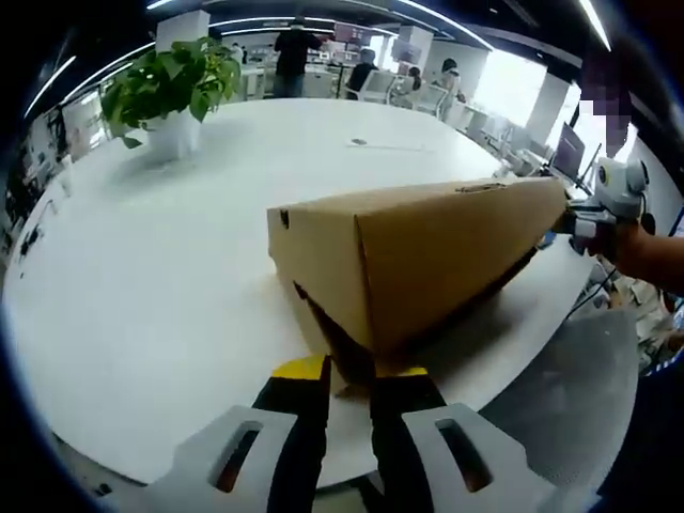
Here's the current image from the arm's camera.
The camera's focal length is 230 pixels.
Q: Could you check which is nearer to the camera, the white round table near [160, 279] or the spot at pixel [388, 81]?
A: the white round table near [160, 279]
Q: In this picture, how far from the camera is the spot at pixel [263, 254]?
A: 0.26 m
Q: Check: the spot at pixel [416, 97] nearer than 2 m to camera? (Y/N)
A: N
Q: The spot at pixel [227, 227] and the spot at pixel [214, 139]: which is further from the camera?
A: the spot at pixel [214, 139]
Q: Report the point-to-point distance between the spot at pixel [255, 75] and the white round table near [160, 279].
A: 3.37 m
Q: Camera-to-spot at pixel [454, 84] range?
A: 2.47 m
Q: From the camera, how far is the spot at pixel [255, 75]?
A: 2.18 m
